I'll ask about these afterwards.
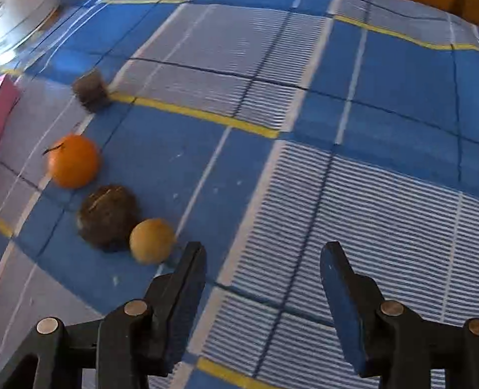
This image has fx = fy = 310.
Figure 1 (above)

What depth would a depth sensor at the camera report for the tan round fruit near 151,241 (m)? 0.17 metres
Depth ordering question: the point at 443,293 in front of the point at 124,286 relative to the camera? yep
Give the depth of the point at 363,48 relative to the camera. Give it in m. 0.24 metres
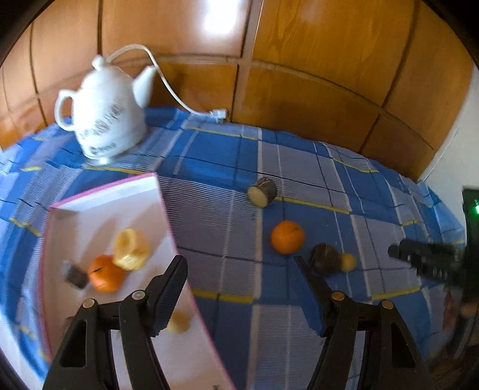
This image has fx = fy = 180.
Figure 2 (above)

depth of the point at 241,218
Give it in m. 0.25 metres
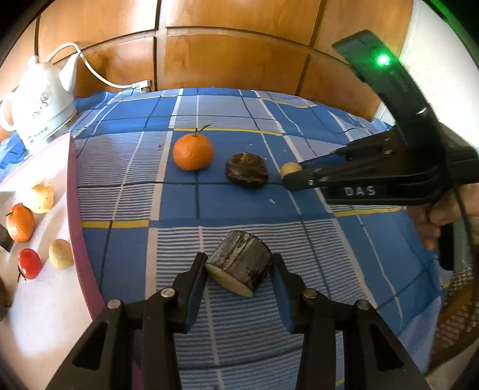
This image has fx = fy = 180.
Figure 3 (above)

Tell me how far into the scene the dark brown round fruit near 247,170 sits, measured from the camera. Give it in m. 0.17 metres
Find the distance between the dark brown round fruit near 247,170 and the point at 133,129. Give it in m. 0.19 metres
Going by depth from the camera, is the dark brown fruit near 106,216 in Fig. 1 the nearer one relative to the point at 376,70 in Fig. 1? yep
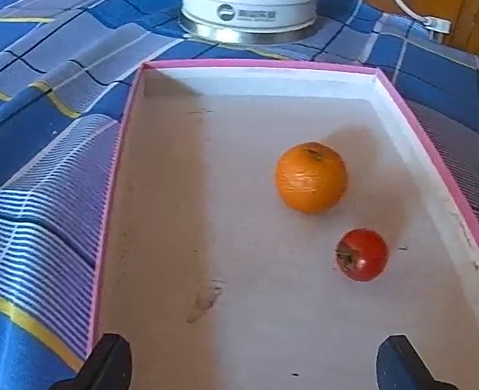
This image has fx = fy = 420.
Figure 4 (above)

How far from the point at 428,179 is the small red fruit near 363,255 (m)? 0.09 metres
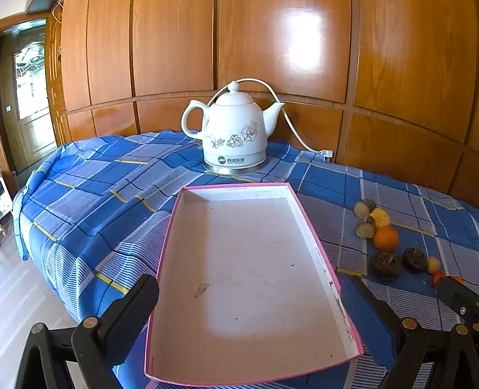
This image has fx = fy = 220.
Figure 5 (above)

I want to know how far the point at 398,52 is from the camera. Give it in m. 0.35 metres
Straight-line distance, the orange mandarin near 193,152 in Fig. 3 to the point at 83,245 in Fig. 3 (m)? 0.13 metres
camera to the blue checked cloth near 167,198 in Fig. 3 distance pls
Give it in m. 0.16 metres
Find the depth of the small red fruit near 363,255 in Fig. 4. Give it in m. 0.19 metres
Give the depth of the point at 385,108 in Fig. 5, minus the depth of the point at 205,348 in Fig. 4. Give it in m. 0.27 metres
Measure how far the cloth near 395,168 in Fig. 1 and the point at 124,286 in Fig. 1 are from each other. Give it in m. 0.19 metres
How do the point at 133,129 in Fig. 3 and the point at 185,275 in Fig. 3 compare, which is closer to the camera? the point at 185,275 in Fig. 3
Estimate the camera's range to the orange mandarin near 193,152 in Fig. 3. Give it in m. 0.17 metres
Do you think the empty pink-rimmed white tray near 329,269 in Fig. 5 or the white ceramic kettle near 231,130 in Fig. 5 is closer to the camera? the empty pink-rimmed white tray
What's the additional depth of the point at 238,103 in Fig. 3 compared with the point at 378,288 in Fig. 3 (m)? 0.20 metres
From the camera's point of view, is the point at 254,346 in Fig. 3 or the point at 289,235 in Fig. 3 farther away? the point at 289,235 in Fig. 3
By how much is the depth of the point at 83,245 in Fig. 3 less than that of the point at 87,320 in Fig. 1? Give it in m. 0.07 metres
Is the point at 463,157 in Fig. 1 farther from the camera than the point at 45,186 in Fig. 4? nope
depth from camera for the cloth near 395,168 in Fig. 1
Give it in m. 0.19 metres
